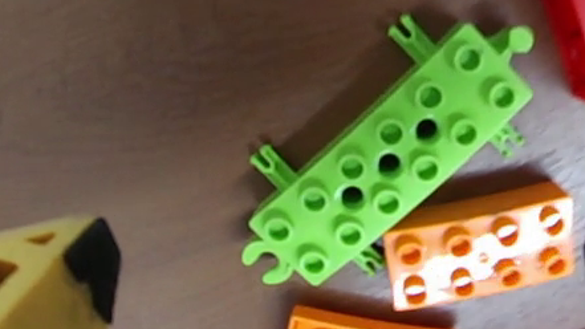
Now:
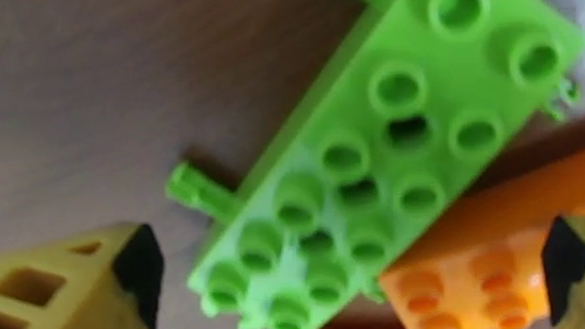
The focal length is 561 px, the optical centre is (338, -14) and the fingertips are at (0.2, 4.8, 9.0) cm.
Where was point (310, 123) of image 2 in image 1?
[373, 114]
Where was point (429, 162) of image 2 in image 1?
[437, 148]
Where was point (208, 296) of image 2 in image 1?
[264, 233]
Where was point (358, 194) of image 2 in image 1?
[390, 164]
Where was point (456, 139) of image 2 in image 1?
[455, 135]
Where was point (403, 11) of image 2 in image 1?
[440, 58]
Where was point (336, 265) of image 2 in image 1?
[360, 218]
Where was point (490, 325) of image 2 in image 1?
[448, 294]
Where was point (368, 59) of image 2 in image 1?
[417, 80]
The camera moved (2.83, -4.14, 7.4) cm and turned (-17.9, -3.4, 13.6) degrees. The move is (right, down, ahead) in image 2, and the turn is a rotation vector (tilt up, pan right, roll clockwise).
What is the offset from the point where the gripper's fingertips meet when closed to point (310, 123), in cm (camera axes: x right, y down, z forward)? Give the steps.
Same point in image 1: (373, 114)
Lens distortion: small
With the camera's turn undone = (373, 114) rotated by (17.9, 3.4, -13.6) degrees = (414, -77)
Disparity in y = -77 − 123 = -200 px
Pixels from centre = -77 − (-14) = -63 px
Depth = (focal length × move down − pixels from centre × move ahead) / disparity = (561 × (-4.14) − (-63) × 7.4) / (-200) = (-2322.54 − (-466.2)) / (-200) = -1856.34 / (-200) = 9.3 cm
Right of the camera = (x − centre x) × depth / focal length = (310 − 338) × 9.3 / 561 = -0.5 cm
Down from the camera = (y − centre y) × depth / focal length = (123 − (-14)) × 9.3 / 561 = 2.3 cm
From the fingertips = (right, down, depth) − fingertips = (-0.5, 2.3, 9.3) − (0.2, 4.8, 9.0) = (-0.7, -2.5, 0.3) cm
Between the fingers? no
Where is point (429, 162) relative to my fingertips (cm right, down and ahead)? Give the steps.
Same point in image 1: (437, 148)
Lens distortion: small
With the camera's turn undone = (437, 148) rotated by (17.9, 3.4, -13.6) degrees = (482, -60)
Disparity in y = -60 − 162 = -222 px
Pixels from centre = -60 − (-14) = -46 px
Depth = (focal length × move down − pixels from centre × move ahead) / disparity = (561 × (-4.14) − (-46) × 7.4) / (-222) = (-2322.54 − (-340.4)) / (-222) = -1982.14 / (-222) = 8.9 cm
Right of the camera = (x − centre x) × depth / focal length = (429 − 338) × 8.9 / 561 = 1.4 cm
Down from the camera = (y − centre y) × depth / focal length = (162 − (-14)) × 8.9 / 561 = 2.8 cm
From the fingertips = (right, down, depth) − fingertips = (1.4, 2.8, 8.9) − (0.2, 4.8, 9.0) = (1.2, -2.0, -0.1) cm
Between the fingers? maybe
